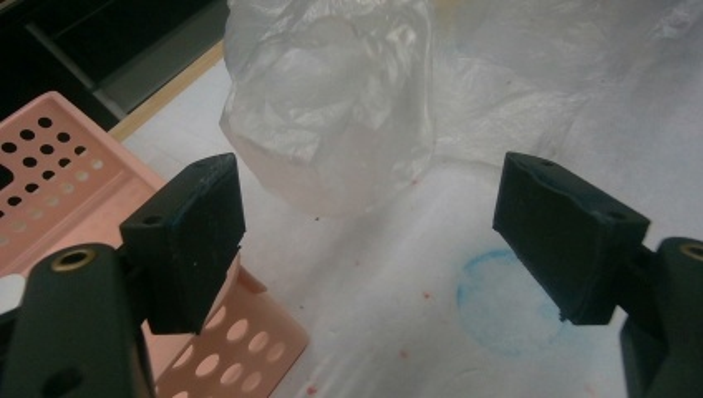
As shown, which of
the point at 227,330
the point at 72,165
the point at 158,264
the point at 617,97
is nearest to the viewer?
the point at 158,264

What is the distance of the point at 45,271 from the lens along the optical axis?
0.067m

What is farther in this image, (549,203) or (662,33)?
(662,33)

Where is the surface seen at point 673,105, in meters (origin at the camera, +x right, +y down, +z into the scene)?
(0.174, -0.051, 0.193)

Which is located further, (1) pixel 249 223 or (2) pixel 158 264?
(1) pixel 249 223

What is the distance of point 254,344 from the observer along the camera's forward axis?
0.144 m

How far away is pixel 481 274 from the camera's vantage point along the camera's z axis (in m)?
0.170

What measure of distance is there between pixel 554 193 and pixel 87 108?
5.755 ft

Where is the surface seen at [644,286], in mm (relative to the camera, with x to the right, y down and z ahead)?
(56, 16, 68)

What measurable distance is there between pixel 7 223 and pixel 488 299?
35.6 cm

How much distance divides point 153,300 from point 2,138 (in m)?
0.297

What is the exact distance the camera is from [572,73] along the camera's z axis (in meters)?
0.229

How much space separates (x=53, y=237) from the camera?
298 millimetres

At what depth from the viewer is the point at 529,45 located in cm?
26.0

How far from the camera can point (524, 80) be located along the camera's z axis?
24.0cm

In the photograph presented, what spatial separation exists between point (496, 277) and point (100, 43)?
1685 millimetres

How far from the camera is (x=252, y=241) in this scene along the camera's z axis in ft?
0.755

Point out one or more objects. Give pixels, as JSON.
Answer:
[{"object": "faint blue ring stain", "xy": [506, 302]}]
